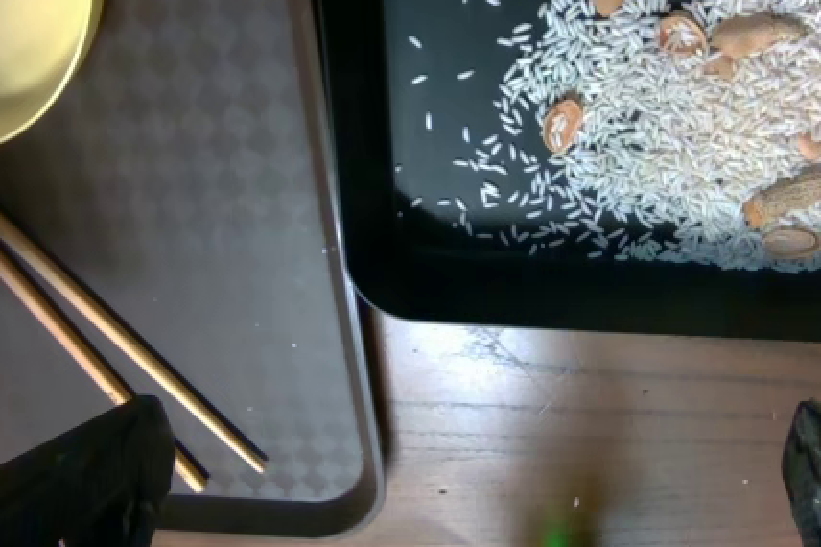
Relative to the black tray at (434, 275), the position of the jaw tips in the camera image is lower.
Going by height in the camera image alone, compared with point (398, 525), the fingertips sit higher.
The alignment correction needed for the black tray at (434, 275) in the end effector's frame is 2 centimeters left and 5 centimeters down.
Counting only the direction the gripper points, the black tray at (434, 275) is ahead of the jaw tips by 15 centimeters.
